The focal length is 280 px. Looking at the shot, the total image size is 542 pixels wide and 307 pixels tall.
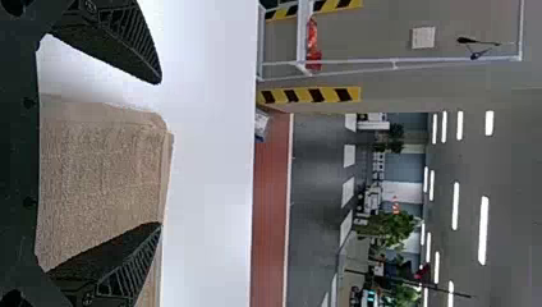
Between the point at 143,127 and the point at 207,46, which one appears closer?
the point at 143,127

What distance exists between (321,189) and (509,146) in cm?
295.4

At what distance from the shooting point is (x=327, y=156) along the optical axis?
4871mm

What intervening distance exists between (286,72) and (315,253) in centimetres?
319.0

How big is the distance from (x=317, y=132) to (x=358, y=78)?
230.7cm

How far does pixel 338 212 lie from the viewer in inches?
232.89

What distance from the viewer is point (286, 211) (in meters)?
3.120

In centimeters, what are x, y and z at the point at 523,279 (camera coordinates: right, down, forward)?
(333.6, 168.3, 363.6)

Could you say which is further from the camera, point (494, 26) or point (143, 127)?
point (494, 26)

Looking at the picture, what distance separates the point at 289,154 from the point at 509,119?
3739 millimetres

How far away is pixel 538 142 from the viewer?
3427mm

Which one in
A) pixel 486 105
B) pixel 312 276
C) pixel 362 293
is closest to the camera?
pixel 486 105

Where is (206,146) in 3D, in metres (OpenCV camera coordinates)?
(-0.078, -0.007, 0.333)

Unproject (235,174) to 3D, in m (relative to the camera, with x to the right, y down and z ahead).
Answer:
(-0.050, 0.032, 0.396)

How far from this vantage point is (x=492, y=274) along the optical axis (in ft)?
15.020

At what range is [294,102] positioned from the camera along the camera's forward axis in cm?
212.0

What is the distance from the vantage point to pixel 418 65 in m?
1.571

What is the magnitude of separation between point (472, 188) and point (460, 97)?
5171mm

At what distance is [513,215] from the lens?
13.137ft

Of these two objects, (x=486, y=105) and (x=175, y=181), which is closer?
(x=175, y=181)

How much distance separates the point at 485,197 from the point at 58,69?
21.014 ft

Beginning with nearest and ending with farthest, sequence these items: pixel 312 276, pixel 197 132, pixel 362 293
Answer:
1. pixel 197 132
2. pixel 312 276
3. pixel 362 293

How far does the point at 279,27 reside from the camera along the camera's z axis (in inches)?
81.27
